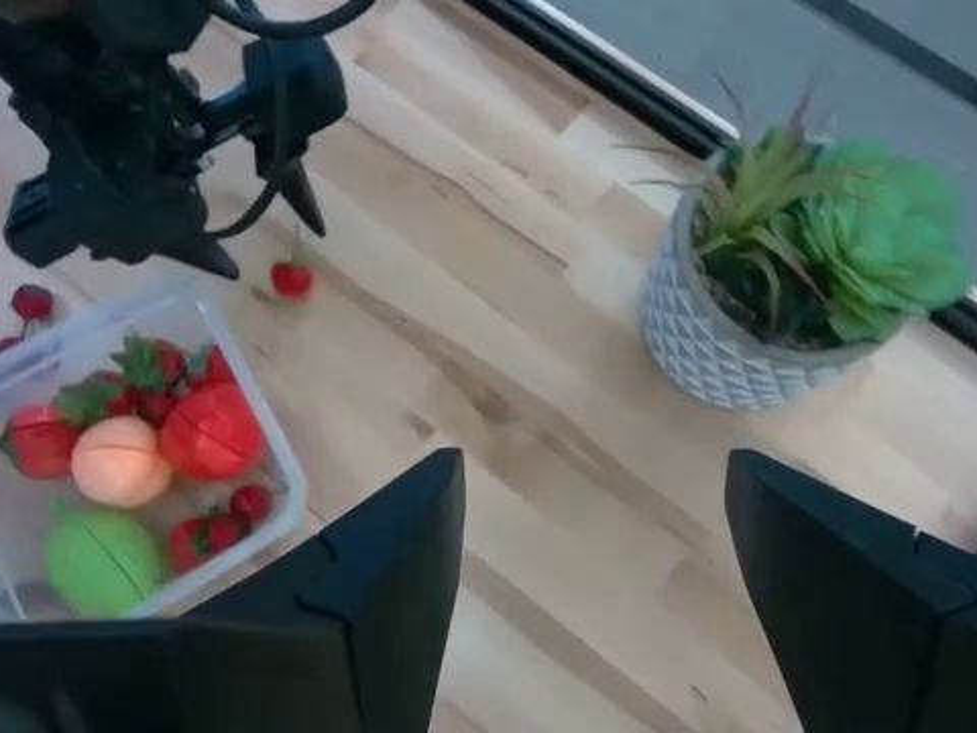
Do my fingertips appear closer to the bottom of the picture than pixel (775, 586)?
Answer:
no
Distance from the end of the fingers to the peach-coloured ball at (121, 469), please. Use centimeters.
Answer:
35.6 cm
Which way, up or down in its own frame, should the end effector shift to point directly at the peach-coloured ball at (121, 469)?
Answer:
down
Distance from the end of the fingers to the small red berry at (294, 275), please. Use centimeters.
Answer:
38.1 cm
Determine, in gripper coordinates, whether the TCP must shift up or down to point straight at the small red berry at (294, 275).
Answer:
down
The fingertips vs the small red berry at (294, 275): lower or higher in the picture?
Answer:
lower
